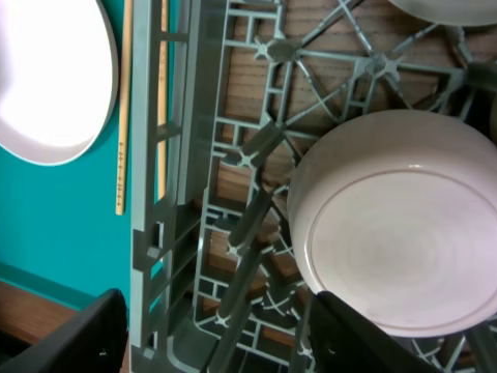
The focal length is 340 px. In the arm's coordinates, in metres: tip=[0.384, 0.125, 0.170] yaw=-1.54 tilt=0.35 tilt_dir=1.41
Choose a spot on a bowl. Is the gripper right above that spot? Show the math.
Bowl: pixel (410, 227)
Going straight down, the gripper lands at: (296, 157)
Offset right in the image ≈ 0.061 m
Offset up in the image ≈ -0.002 m
Image right, in the arm's axes = (cos(yaw), sin(yaw)) = (cos(-1.54), sin(-1.54)) = (0.031, -1.000)
Image up, in the arm's axes = (-sin(yaw), cos(yaw)) = (1.000, 0.031)
Move = offset right × image right + offset up × image up = 0.061 × (0.031, -1.000) + (-0.002) × (1.000, 0.031) = (0.000, -0.061) m
New position = tip + move = (0.384, 0.125) + (0.000, -0.061) = (0.384, 0.064) m
Length of the move = √(0.000² + (-0.061)²) = 0.061 m
Lined up (within 0.02 m)? 0.061 ≥ 0.02, so no
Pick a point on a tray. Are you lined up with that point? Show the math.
Tray: pixel (45, 232)
Going straight down, the gripper lands at: (296, 157)
Offset right in the image ≈ -0.272 m
Offset up in the image ≈ -0.121 m
Image right, in the arm's axes = (cos(yaw), sin(yaw)) = (cos(-1.54), sin(-1.54)) = (0.031, -1.000)
Image up, in the arm's axes = (-sin(yaw), cos(yaw)) = (1.000, 0.031)
Move = offset right × image right + offset up × image up = -0.272 × (0.031, -1.000) + (-0.121) × (1.000, 0.031) = (-0.129, 0.268) m
New position = tip + move = (0.384, 0.125) + (-0.129, 0.268) = (0.255, 0.393) m
Length of the move = √((-0.129)² + 0.268²) = 0.297 m
Lined up (within 0.02 m)? 0.297 ≥ 0.02, so no
